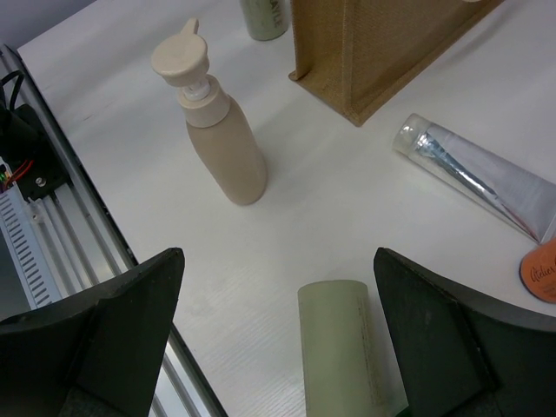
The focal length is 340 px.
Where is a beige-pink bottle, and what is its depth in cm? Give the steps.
Position in the image: (219, 129)
Opposite edges: (187, 127), (236, 103)
Span in pixels = sqrt((236 - 187)**2 + (127 - 103)**2) = 55 px
Physical span ~ 5.3 cm
Depth = focal length * physical span / span in pixels = 340 * 5.3 / 55 = 32.8 cm
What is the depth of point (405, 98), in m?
0.468
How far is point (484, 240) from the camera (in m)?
0.374
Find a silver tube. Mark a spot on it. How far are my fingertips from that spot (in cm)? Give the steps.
Where the fingertips would meet: pixel (277, 256), depth ~ 14.9 cm
Silver tube: pixel (518, 195), depth ~ 37.3 cm
Forward = object depth - fingertip depth = 37.3 - 14.9 = 22.4 cm
Right of the fingertips ~ 26.4 cm
Down from the fingertips ~ -3.7 cm
Total distance = sqrt(forward**2 + right**2 + down**2) = sqrt(22.4**2 + 26.4**2 + (-3.7)**2) = 34.8 cm
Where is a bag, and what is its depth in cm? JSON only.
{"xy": [360, 48], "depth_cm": 36.4}
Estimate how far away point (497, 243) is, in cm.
37.0
